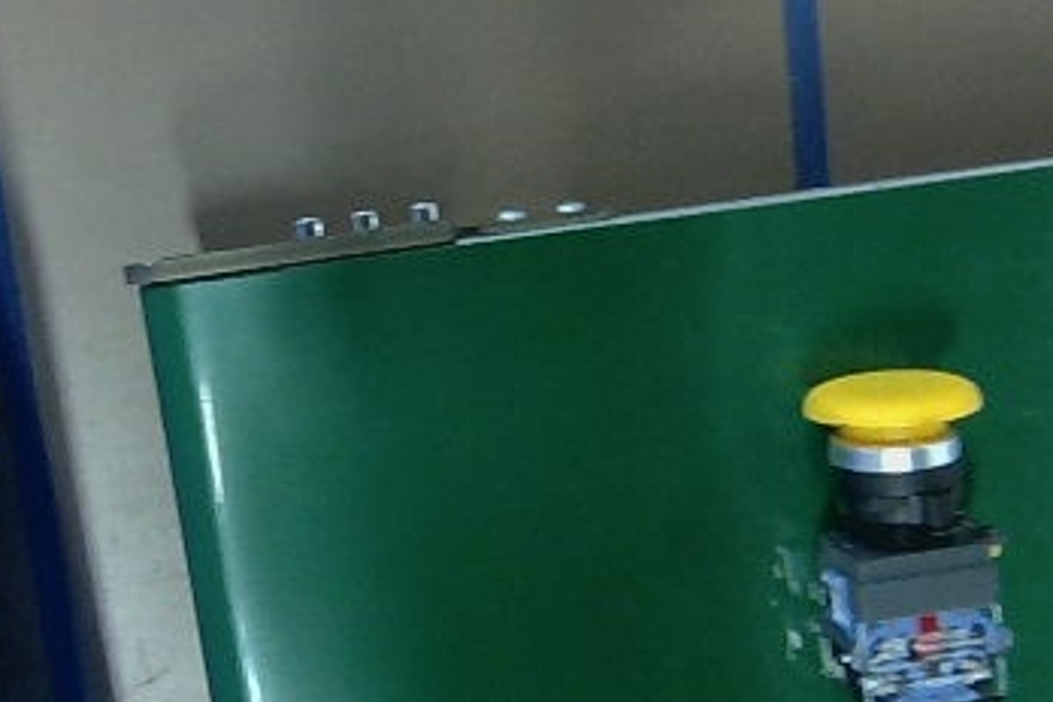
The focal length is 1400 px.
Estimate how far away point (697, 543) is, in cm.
35.8
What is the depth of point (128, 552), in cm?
42.2
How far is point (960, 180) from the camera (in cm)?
34.3
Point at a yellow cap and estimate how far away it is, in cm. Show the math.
Pixel: (885, 410)
Edges: (803, 406), (978, 406)
Size in the image = 978 - 803 = 175 px
Actual size ≈ 4.0 cm
Depth = focal length * actual size / size in the image = 1400 * 4.0 / 175 = 32.0 cm
